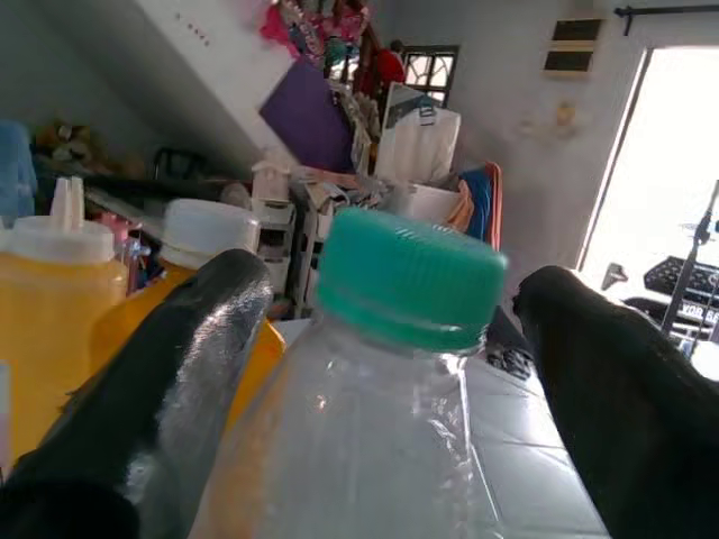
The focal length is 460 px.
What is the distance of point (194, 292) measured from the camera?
0.250 ft

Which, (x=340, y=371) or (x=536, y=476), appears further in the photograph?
(x=536, y=476)

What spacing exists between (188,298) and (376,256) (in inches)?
1.28

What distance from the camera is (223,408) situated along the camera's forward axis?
0.242ft

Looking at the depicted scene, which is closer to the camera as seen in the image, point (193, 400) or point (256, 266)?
point (193, 400)

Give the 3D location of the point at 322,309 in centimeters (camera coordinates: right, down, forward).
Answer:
(-0.7, 0.9, 9.2)

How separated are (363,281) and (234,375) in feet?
0.09

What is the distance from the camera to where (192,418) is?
0.06 m

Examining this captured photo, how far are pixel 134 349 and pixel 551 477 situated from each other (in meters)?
0.41

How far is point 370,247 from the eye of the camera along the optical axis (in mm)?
82

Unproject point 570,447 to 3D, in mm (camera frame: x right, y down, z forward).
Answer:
(38, 33, 82)

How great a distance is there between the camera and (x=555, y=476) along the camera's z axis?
0.39 metres

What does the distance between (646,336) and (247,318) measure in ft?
0.22

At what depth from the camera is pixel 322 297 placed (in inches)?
3.63

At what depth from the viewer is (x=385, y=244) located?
0.08 m

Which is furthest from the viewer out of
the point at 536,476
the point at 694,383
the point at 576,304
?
the point at 536,476

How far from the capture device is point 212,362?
0.07 meters
